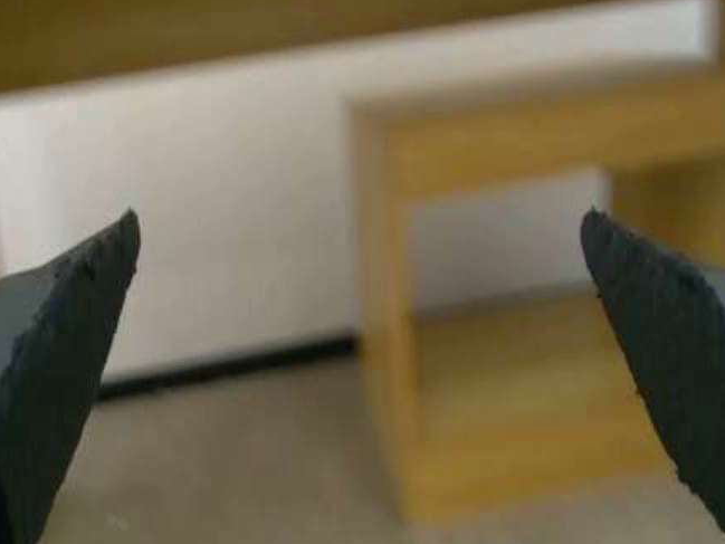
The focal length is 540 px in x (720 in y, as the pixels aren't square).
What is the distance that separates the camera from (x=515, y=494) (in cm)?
90.1

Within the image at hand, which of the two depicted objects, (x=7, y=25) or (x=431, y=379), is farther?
(x=431, y=379)

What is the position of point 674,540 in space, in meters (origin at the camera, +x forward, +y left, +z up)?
(0.825, -0.444, -0.288)

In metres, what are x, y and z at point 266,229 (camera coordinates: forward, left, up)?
(1.221, 0.221, 0.073)

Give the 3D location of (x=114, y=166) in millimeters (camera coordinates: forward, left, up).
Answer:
(1123, 536, 170)

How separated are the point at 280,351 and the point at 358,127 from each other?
0.53 metres

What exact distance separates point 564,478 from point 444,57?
0.70 m

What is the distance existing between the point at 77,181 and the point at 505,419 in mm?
926

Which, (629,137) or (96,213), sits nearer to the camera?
(629,137)

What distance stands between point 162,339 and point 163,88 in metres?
0.43

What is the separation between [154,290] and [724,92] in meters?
1.09

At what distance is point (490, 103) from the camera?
780 mm

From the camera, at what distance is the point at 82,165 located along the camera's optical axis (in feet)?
3.64

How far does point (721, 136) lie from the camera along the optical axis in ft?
2.70

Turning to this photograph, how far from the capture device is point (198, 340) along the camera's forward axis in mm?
1245

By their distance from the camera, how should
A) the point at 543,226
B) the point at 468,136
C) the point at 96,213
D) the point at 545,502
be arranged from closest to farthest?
1. the point at 468,136
2. the point at 545,502
3. the point at 96,213
4. the point at 543,226

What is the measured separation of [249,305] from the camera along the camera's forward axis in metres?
1.25

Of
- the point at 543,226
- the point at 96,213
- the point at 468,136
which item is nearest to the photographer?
the point at 468,136

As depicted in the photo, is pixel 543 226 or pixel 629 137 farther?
pixel 543 226

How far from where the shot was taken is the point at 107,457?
3.494 ft

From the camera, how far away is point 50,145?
1086 millimetres

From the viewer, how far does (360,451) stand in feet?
3.39

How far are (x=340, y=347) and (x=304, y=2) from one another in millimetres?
655
